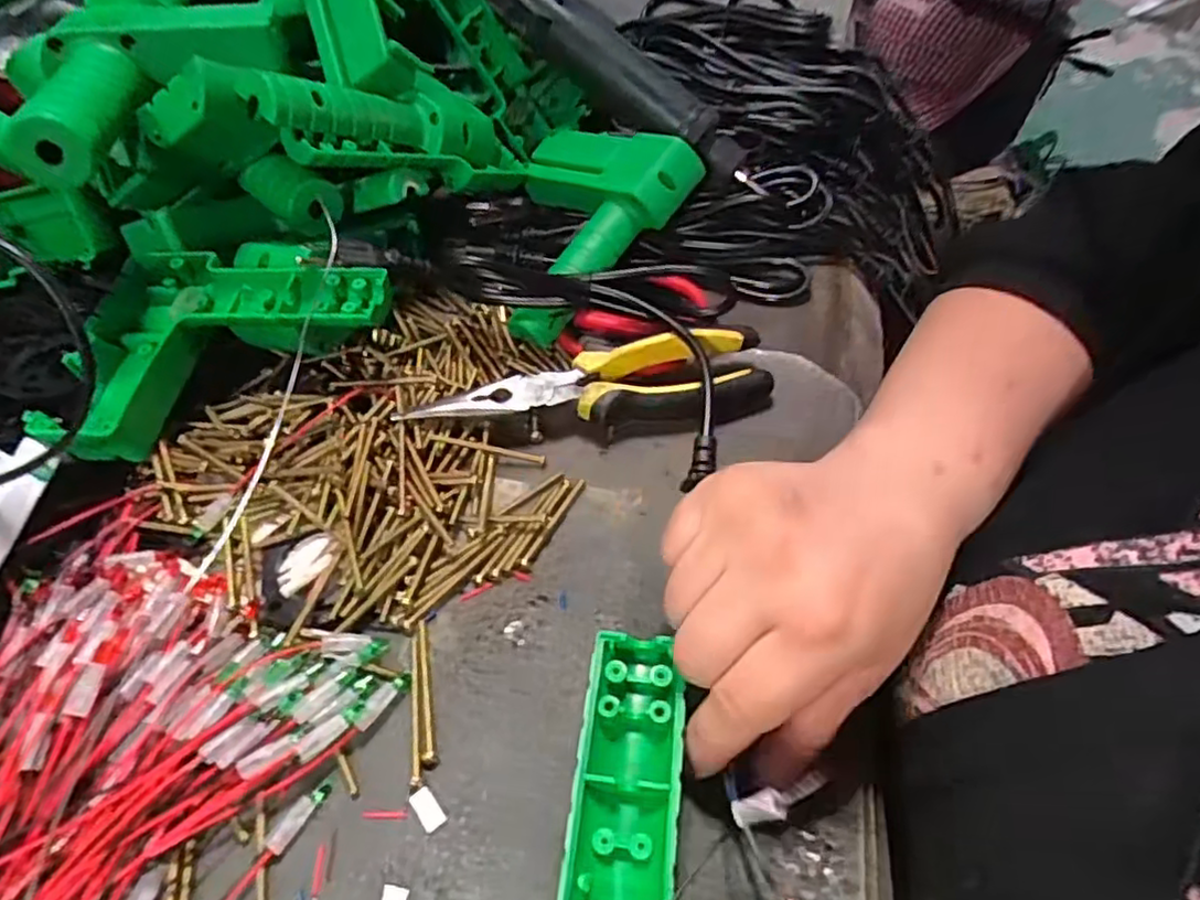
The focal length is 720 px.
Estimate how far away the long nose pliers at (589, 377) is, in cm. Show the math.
Opposite edges: (392, 419), (758, 337)
True size across the line of sight ≈ 19.8 cm
Size in pixels = √((758 − 392)² + (419 − 337)²) = 375 px
Distance = focal length × true size / size in pixels = 720 × 19.8 / 375 = 38.0 cm
